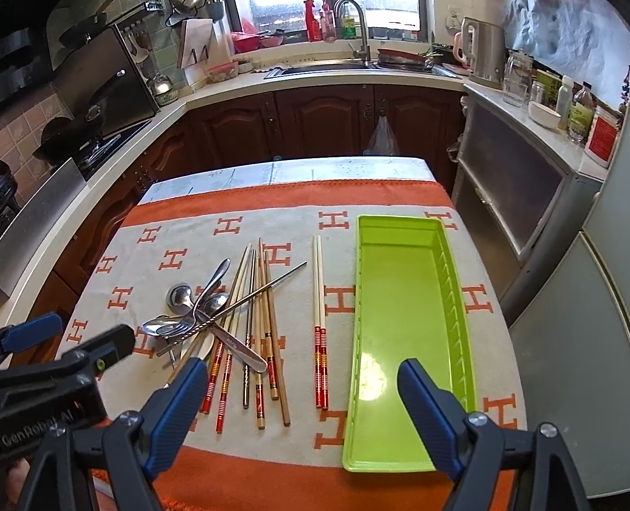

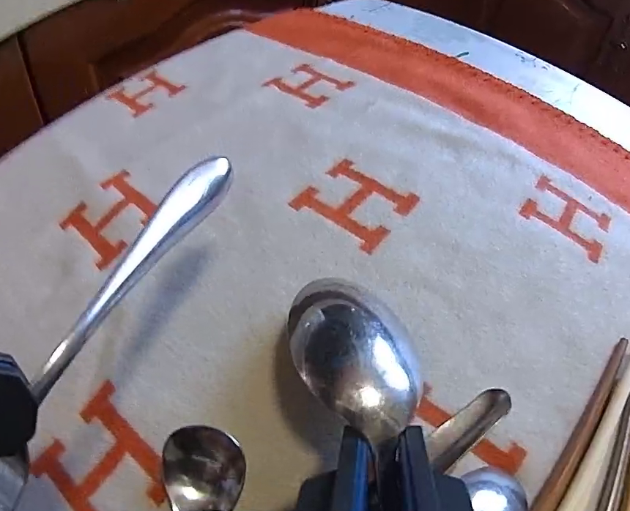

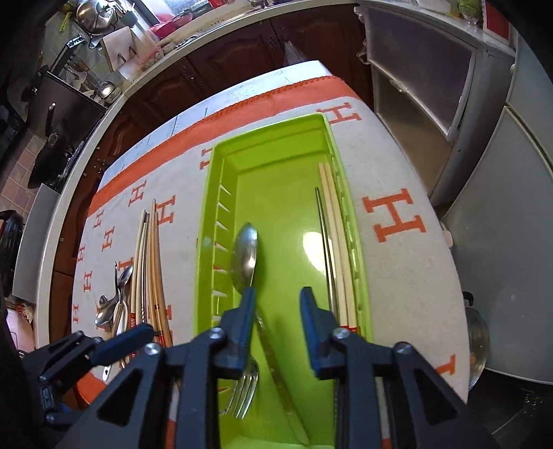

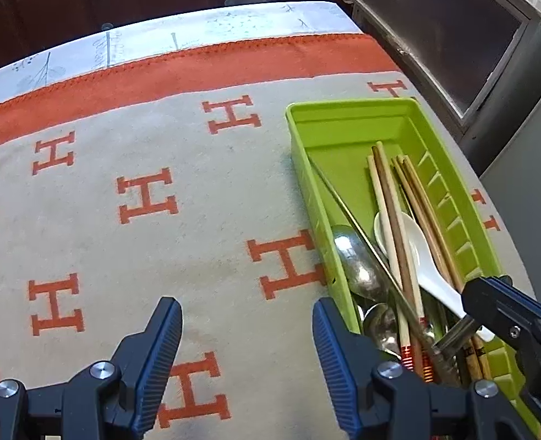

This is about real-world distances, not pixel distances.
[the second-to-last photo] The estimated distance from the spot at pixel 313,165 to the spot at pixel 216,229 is 116 mm.
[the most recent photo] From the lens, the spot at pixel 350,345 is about 91 mm away.
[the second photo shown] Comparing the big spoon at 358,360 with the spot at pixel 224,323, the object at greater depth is the spot at pixel 224,323.
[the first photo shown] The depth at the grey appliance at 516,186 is 636 mm.
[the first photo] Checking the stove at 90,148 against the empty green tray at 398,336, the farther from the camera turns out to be the stove.
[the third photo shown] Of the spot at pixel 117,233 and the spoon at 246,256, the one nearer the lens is the spoon at 246,256.
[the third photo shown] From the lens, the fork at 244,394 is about 135 mm away.
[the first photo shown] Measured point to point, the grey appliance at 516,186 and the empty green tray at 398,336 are 672 mm apart.
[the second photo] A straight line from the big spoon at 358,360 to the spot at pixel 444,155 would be 146 mm long.
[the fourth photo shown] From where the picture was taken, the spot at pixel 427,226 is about 242 mm away.
